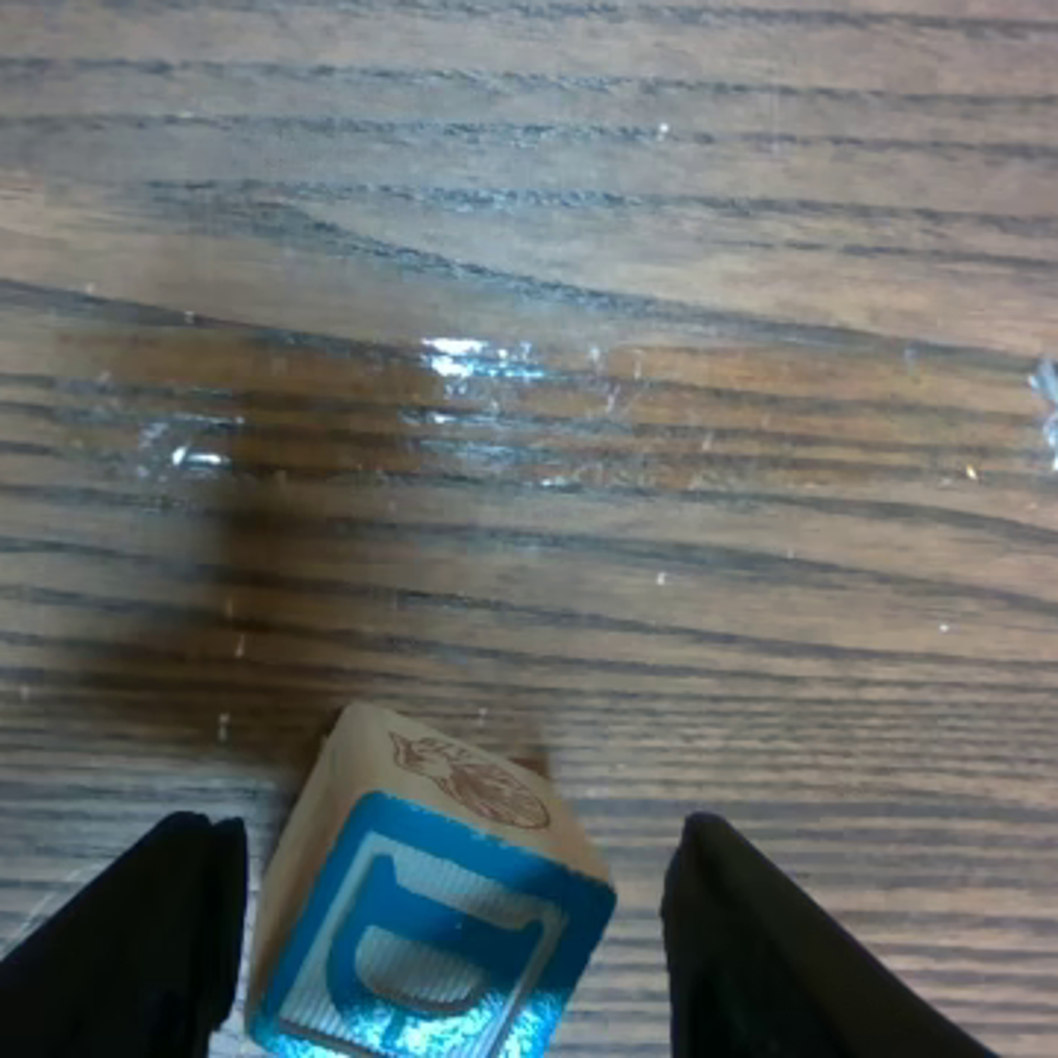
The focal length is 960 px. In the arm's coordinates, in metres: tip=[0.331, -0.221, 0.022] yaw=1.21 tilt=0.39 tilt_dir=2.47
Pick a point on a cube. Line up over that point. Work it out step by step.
Cube: pixel (436, 906)
Spot straight below the gripper: (414, 869)
Offset right in the picture ≈ 0.001 m
Offset up in the picture ≈ 0.000 m
Picture right, in the arm's axes = (cos(yaw), sin(yaw)) = (cos(1.21), sin(1.21)) = (0.353, 0.936)
Picture up, in the arm's axes = (-sin(yaw), cos(yaw)) = (-0.936, 0.353)
Move = offset right * picture right + offset up * picture up = 0.001 * (0.353, 0.936) + 0.000 * (-0.936, 0.353) = (0.000, 0.001) m
New position = tip + move = (0.331, -0.221) + (0.000, 0.001) = (0.331, -0.220) m
Distance to move = sqrt(0.000^2 + 0.001^2) = 0.001 m
Already lined up (within 0.02 m)? 0.001 < 0.02, so yes
